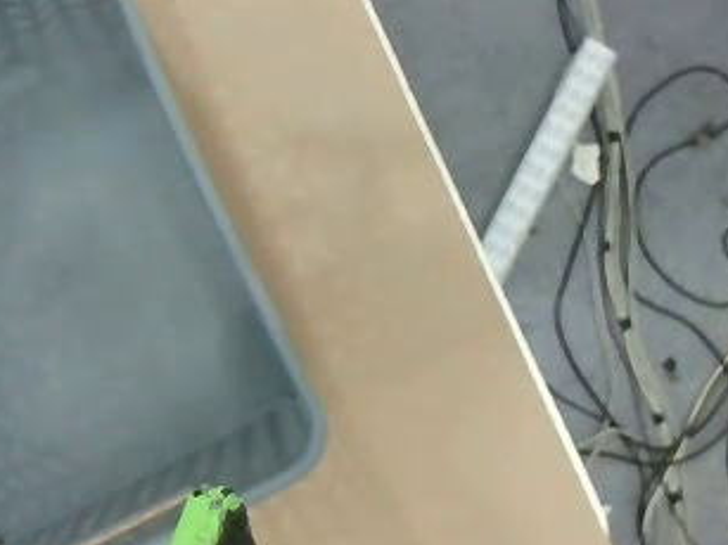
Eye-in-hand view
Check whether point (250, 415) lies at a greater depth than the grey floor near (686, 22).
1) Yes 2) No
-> 2
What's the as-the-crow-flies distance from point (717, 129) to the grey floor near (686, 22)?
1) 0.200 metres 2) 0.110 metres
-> 1
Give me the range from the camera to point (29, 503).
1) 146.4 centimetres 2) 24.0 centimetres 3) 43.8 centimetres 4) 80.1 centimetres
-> 3
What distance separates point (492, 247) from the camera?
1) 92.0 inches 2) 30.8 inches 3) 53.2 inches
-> 3
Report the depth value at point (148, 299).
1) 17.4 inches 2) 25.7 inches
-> 1
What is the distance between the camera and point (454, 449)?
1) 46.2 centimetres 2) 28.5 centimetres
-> 1
